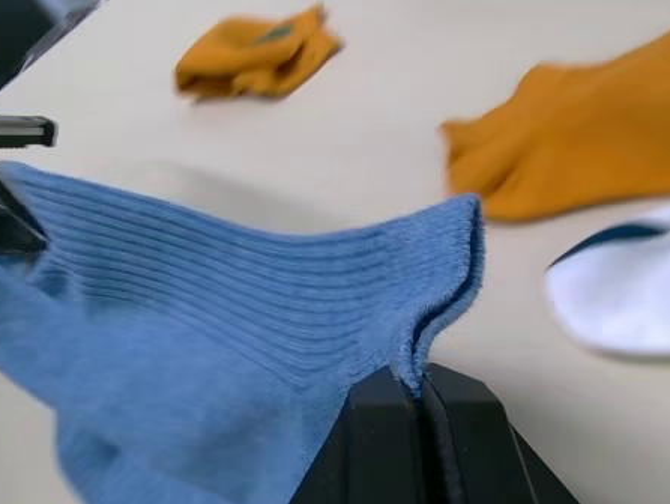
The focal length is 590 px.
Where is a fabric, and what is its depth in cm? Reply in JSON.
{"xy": [250, 54], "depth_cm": 40.9}
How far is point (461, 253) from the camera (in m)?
0.104
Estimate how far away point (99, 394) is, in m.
0.185
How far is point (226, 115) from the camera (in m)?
0.409
